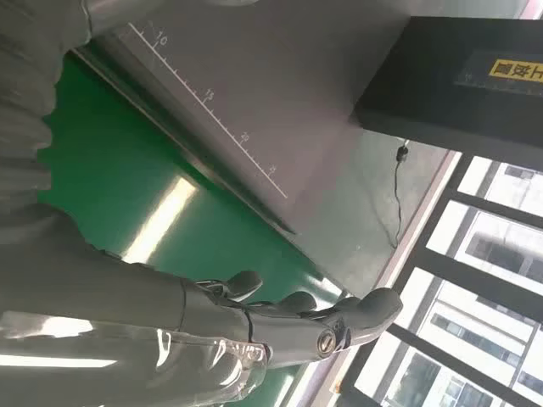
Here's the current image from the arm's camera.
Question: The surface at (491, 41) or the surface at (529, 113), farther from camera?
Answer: The surface at (491, 41).

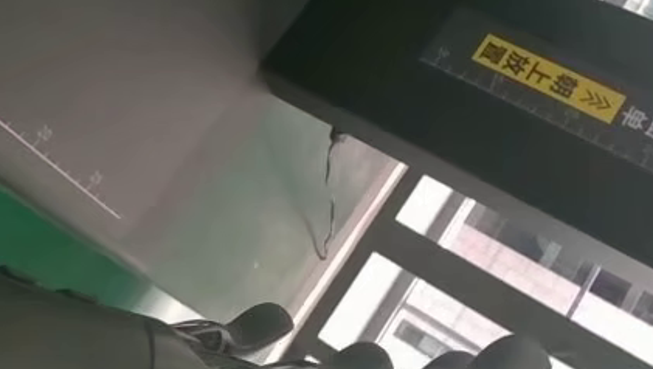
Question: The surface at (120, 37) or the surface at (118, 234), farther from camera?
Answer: The surface at (118, 234).

